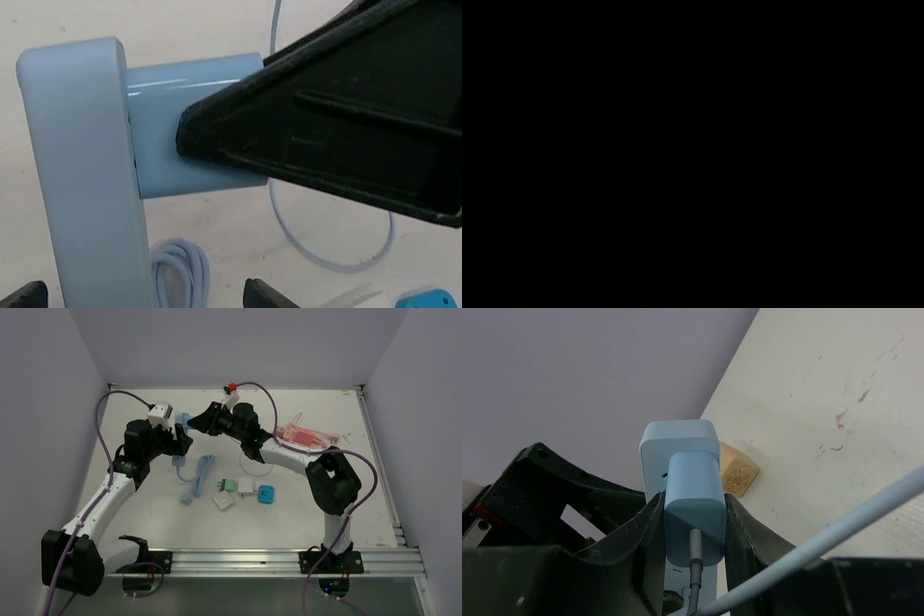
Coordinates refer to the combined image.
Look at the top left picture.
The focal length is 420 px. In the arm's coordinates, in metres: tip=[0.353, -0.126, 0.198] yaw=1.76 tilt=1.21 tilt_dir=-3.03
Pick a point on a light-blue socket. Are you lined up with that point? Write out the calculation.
Light-blue socket: pixel (87, 256)
Spot straight below the gripper: (146, 286)
Offset right in the picture ~ -0.022 m
Offset up in the picture ~ 0.004 m
Picture right, in the arm's axes = (cos(yaw), sin(yaw)) = (cos(1.76), sin(1.76)) = (-0.188, 0.982)
Picture up, in the arm's axes = (-sin(yaw), cos(yaw)) = (-0.982, -0.188)
Move = offset right * picture right + offset up * picture up = -0.022 * (-0.188, 0.982) + 0.004 * (-0.982, -0.188) = (0.000, -0.022) m
Goal = tip + move = (0.353, -0.126) + (0.000, -0.022) = (0.353, -0.148) m
Length of the move = sqrt(0.000**2 + (-0.022)**2) = 0.022 m
Lined up (within 0.02 m)? 0.022 >= 0.02, so no
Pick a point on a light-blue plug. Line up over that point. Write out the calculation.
Light-blue plug: pixel (157, 132)
Spot straight below the gripper: (146, 286)
Offset right in the picture ~ -0.004 m
Offset up in the picture ~ 0.038 m
Picture right, in the arm's axes = (cos(yaw), sin(yaw)) = (cos(1.76), sin(1.76)) = (-0.188, 0.982)
Picture up, in the arm's axes = (-sin(yaw), cos(yaw)) = (-0.982, -0.188)
Move = offset right * picture right + offset up * picture up = -0.004 * (-0.188, 0.982) + 0.038 * (-0.982, -0.188) = (-0.037, -0.011) m
Goal = tip + move = (0.353, -0.126) + (-0.037, -0.011) = (0.316, -0.137) m
Length of the move = sqrt((-0.037)**2 + (-0.011)**2) = 0.039 m
Lined up already (within 0.02 m)? 0.039 >= 0.02, so no
